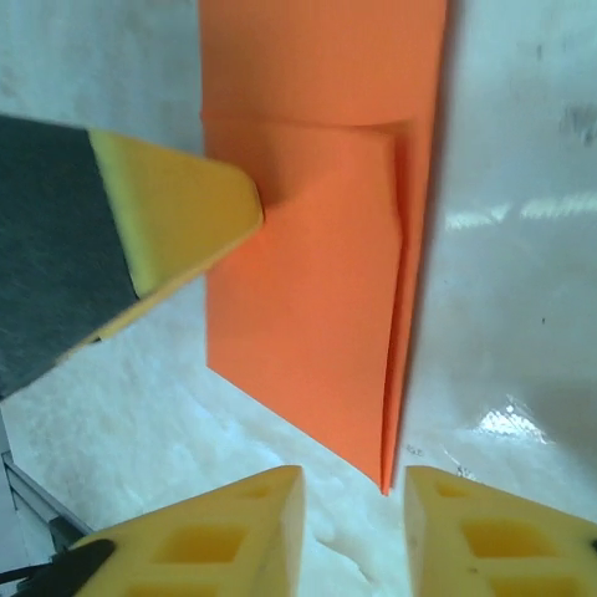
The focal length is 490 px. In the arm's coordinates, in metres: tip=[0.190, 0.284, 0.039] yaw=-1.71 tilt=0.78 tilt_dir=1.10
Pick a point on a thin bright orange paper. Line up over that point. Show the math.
Thin bright orange paper: pixel (320, 90)
Going straight down, the gripper lands at: (450, 427)
Error right in the image ≈ -0.038 m
Error up in the image ≈ 0.081 m
Image right, in the arm's axes = (cos(yaw), sin(yaw)) = (cos(-1.71), sin(-1.71)) = (-0.139, -0.990)
Image up, in the arm's axes = (-sin(yaw), cos(yaw)) = (0.990, -0.139)
Move = error right × image right + error up × image up = -0.038 × (-0.139, -0.990) + 0.081 × (0.990, -0.139) = (0.085, 0.026) m
Target = tip + move = (0.190, 0.284) + (0.085, 0.026) = (0.275, 0.310) m
Distance to move = √(0.085² + 0.026²) = 0.089 m
Lined up to begin with (within 0.02 m)? 0.089 ≥ 0.02, so no
